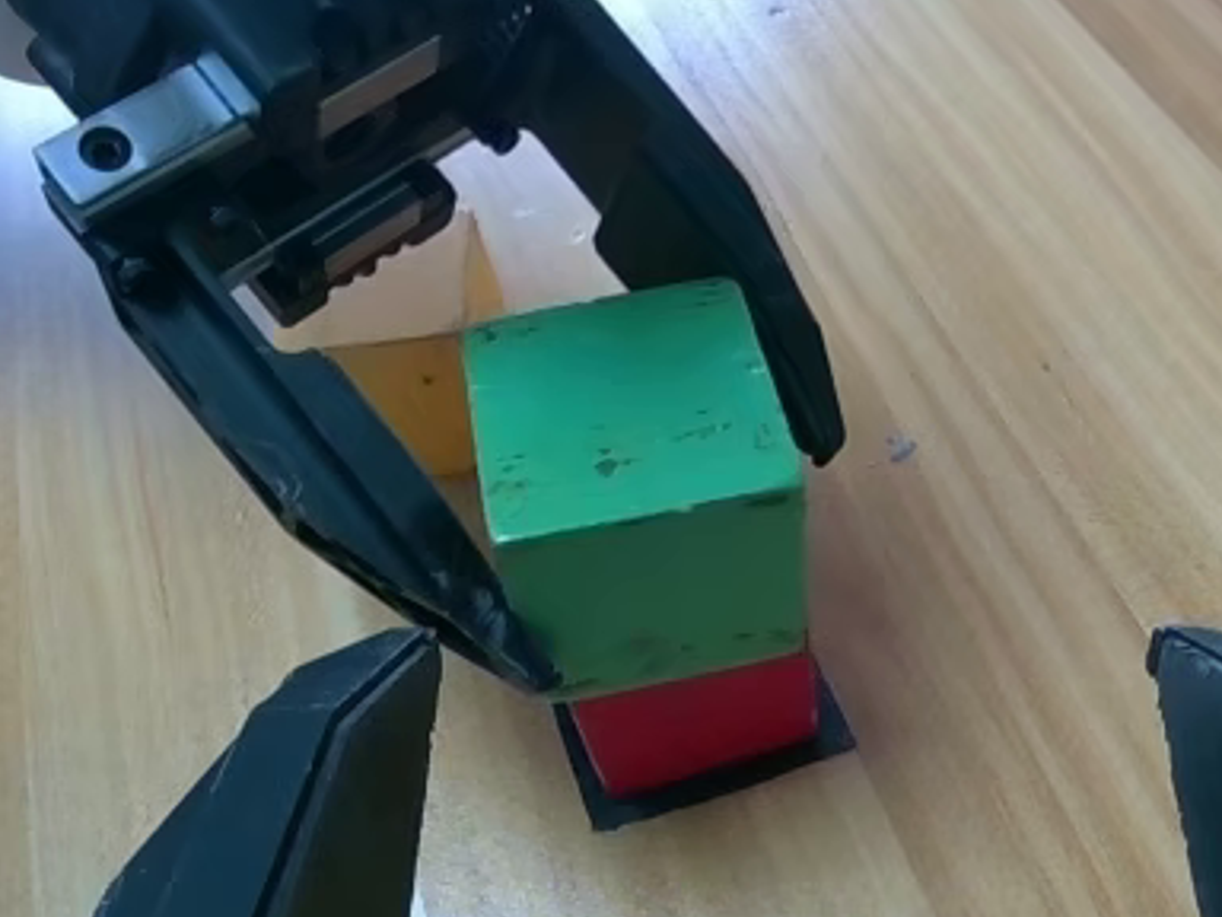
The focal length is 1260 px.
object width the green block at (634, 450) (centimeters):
4.1
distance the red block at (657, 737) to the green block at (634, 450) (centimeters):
6.7
